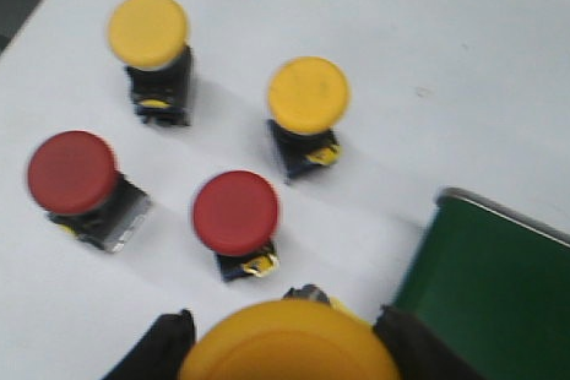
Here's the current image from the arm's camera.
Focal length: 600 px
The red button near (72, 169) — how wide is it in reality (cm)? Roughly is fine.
4 cm.
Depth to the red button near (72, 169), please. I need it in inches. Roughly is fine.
10 in.
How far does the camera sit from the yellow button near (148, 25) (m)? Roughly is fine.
0.28 m.
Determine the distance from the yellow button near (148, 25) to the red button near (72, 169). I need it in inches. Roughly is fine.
3 in.
